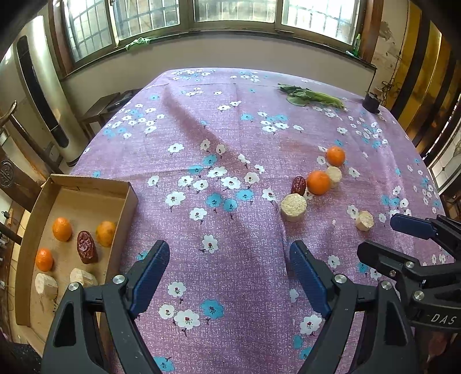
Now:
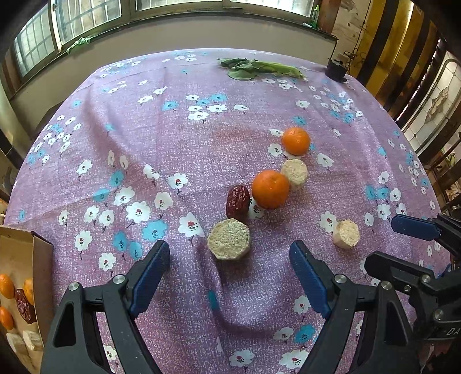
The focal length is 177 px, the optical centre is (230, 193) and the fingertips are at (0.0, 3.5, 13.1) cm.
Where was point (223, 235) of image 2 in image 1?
[291, 201]
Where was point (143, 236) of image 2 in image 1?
[237, 197]
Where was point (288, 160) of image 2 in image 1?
[330, 167]
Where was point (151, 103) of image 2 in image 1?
[230, 112]
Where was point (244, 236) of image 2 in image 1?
[303, 203]
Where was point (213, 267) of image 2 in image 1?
[281, 222]
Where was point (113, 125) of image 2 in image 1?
[206, 122]
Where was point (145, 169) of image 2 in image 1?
[240, 156]
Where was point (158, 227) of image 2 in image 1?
[247, 193]
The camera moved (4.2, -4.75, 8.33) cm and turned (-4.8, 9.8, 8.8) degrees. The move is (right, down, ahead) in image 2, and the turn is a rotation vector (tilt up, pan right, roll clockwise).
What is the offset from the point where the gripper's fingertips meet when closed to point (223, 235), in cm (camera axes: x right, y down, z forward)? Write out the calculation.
In image 1: (291, 201)
Lens distortion: small
Without the rotation = (291, 201) rotated by (4.8, -9.8, -8.8) degrees = (258, 179)
Parallax in y = 179 − 235 = -56 px
Pixels from centre = 179 − 193 = -14 px
Depth = (focal length × move down − pixels from centre × move ahead) ÷ parallax = (177 × (-4.75) − (-14) × 8.33) ÷ (-56) = (-840.75 − (-116.62)) ÷ (-56) = -724.13 ÷ (-56) = 12.9 cm
Right of the camera = (x − centre x) × depth ÷ focal length = (223 − 230) × 12.9 ÷ 177 = -0.5 cm
Down from the camera = (y − centre y) × depth ÷ focal length = (235 − 193) × 12.9 ÷ 177 = 3.1 cm
Offset = (right, down, depth) − fingertips = (-0.5, 3.1, 12.9) − (0.0, 3.5, 13.1) = (-0.5, -0.4, -0.2) cm
Between the fingers? yes
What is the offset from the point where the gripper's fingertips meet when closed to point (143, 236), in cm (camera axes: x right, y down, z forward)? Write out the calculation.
In image 1: (237, 197)
Lens distortion: too large to triangulate
Estimated depth ≈ 13.7 cm
Right of the camera ≈ -7.4 cm
Down from the camera ≈ 3.7 cm
Offset = (right, down, depth) − fingertips = (-7.4, 3.7, 13.7) − (0.0, 3.5, 13.1) = (-7.4, 0.2, 0.6) cm
Between the fingers? no
